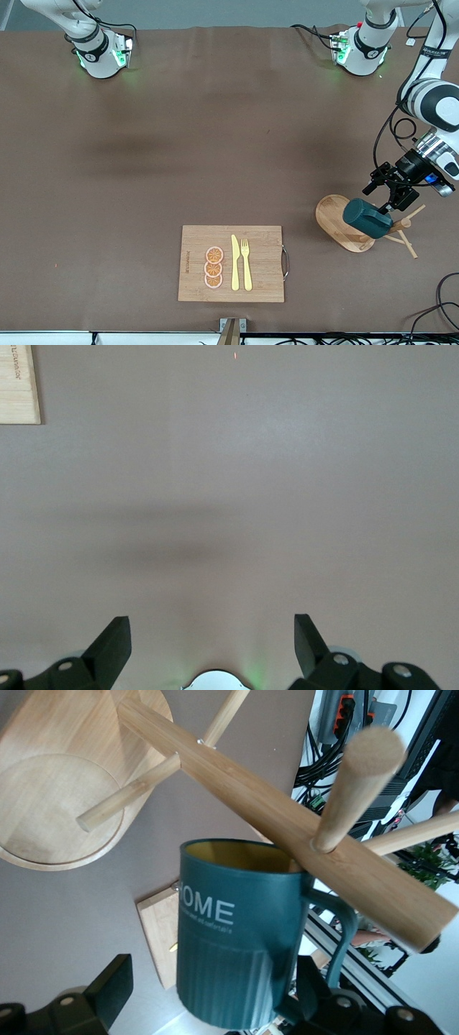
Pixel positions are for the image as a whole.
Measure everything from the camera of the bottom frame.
The arm brings its fingertips to the cup near <236, 942> by translating the gripper 1.3 centimeters to the right, 2.5 centimeters up and 2.0 centimeters back.
